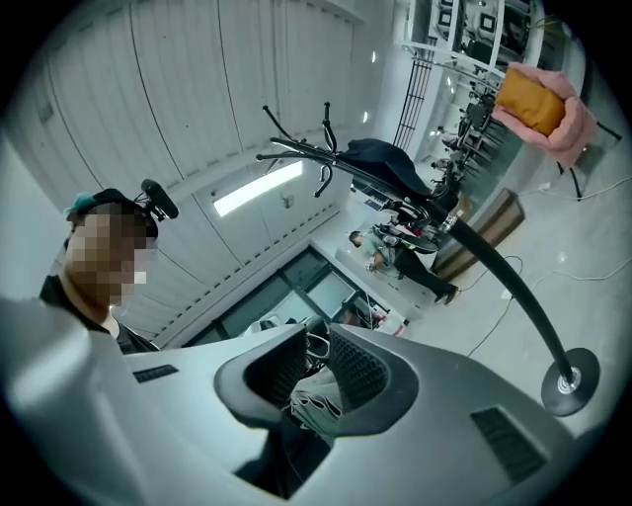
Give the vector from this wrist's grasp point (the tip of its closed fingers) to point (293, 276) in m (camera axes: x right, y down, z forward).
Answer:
(-0.453, 0.457, 3.032)

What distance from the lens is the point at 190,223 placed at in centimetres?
144.6

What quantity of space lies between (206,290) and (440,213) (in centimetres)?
305.3

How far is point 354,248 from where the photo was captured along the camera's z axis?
254.9 centimetres

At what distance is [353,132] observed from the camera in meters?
2.29

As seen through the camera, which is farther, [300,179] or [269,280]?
[269,280]

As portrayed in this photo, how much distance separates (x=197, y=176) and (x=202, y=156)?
0.21 m

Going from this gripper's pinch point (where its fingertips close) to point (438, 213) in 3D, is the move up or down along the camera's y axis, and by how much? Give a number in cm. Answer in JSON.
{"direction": "up", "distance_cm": 14.7}

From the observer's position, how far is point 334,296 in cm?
288.1

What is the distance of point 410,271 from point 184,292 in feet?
10.86

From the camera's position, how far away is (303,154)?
43.8cm

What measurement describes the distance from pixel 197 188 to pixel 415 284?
3193mm

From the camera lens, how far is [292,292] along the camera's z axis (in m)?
2.95

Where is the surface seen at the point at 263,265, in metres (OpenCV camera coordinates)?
(-1.000, 0.249, 2.764)

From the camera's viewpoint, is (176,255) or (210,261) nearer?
(176,255)

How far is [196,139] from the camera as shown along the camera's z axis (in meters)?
0.97

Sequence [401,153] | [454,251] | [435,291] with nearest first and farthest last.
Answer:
[401,153]
[435,291]
[454,251]

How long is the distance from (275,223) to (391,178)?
245.6cm

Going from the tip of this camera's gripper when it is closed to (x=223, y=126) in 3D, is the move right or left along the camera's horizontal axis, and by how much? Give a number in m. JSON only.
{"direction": "left", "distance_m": 0.900}

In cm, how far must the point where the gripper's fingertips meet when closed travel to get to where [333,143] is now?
45.6

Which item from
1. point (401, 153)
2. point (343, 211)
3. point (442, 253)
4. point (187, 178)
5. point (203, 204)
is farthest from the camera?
point (343, 211)

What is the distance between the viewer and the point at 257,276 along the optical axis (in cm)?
275.2

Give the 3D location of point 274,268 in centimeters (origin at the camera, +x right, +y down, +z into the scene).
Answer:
(-85.4, 33.0, 301.2)

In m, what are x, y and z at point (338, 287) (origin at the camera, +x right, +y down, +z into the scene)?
(0.470, 0.713, 2.996)

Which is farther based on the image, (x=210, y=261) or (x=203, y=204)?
(x=210, y=261)

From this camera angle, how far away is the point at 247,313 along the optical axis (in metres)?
2.69

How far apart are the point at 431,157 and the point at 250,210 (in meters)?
7.98
